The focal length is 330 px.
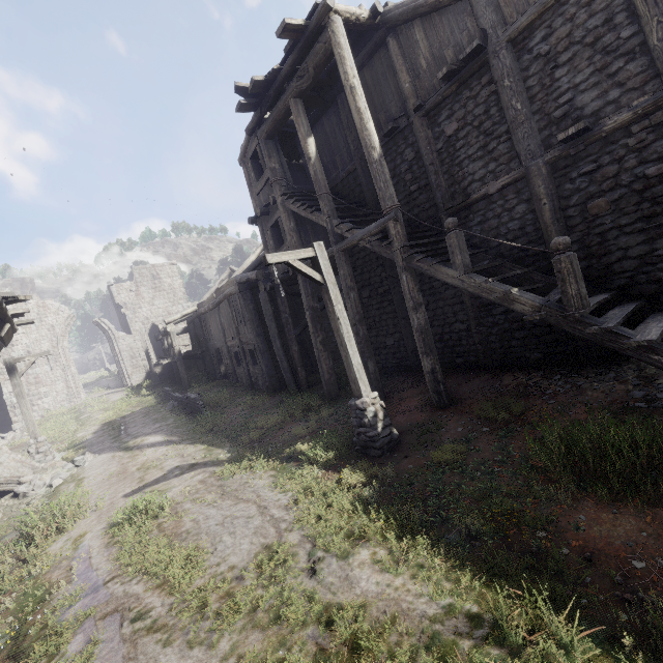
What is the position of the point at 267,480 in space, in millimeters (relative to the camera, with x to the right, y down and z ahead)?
(-1415, 3302, 7363)

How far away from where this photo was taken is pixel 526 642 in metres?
2.83

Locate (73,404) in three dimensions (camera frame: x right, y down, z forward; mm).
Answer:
(-22002, 6217, 28219)

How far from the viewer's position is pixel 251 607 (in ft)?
13.5

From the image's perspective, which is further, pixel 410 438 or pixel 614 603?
pixel 410 438

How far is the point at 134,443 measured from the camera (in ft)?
43.8

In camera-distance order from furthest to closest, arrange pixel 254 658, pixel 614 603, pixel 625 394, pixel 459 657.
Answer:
pixel 625 394
pixel 254 658
pixel 614 603
pixel 459 657

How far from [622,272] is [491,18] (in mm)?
6368

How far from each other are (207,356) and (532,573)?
2449 centimetres

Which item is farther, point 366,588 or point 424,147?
point 424,147

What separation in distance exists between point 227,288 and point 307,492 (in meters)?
13.6

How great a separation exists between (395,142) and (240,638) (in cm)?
1181

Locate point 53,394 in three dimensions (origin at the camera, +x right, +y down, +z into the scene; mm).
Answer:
(-23035, 5190, 27453)

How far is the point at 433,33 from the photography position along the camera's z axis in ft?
28.4

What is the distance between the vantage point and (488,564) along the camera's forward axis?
3.70 m

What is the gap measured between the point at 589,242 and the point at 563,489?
5431 mm

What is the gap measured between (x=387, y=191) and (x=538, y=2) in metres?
4.56

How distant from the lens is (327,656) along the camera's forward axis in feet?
10.7

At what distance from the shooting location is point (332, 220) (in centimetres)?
1017

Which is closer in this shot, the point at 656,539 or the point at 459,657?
the point at 459,657

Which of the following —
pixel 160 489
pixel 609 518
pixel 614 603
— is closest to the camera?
pixel 614 603

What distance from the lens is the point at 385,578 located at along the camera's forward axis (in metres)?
3.91

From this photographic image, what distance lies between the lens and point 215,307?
66.9ft
